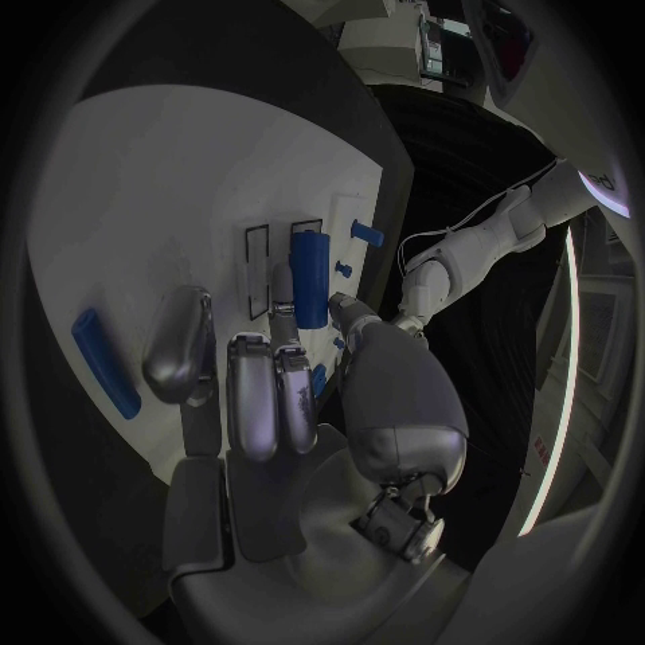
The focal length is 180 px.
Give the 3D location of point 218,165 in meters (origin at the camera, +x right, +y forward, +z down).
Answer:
(-0.055, 0.078, -0.070)

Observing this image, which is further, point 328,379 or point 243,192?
point 328,379

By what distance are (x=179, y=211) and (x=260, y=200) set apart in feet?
0.18

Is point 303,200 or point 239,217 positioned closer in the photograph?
point 239,217

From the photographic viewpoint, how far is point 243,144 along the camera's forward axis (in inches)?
3.30

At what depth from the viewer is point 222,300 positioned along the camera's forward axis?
0.379 ft

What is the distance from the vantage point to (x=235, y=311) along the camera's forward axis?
13.0 centimetres

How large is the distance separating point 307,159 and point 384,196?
0.26m

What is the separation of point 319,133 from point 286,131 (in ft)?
0.13

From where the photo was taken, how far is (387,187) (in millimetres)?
318

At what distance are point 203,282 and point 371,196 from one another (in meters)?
0.27

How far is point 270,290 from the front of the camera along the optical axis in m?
0.14

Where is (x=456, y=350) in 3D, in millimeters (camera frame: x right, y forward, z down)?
(726, 780, 118)

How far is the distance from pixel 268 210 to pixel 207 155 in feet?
0.18

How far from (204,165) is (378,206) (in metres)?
0.31

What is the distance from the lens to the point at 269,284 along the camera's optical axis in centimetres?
13.4

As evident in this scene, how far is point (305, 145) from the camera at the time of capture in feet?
0.40

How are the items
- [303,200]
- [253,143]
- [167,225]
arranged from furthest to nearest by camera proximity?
[303,200], [253,143], [167,225]

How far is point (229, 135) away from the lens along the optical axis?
0.245 feet

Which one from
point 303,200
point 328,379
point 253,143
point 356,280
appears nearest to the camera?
point 253,143

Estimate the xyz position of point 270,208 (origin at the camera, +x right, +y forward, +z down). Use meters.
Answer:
(-0.034, 0.121, -0.067)

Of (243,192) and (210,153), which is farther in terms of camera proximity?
(243,192)

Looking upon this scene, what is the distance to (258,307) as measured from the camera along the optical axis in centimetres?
13.4
